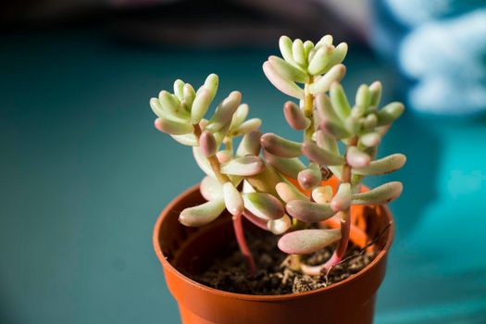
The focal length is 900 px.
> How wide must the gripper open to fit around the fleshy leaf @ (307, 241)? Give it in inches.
0.2 inches
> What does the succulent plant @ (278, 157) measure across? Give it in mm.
59 millimetres
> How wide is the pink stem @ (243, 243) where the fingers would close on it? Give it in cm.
0.2 centimetres
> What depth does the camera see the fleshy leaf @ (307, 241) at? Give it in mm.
211 millimetres
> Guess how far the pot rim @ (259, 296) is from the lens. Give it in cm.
20.7 centimetres
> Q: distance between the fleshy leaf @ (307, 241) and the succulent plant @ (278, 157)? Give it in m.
0.023 metres
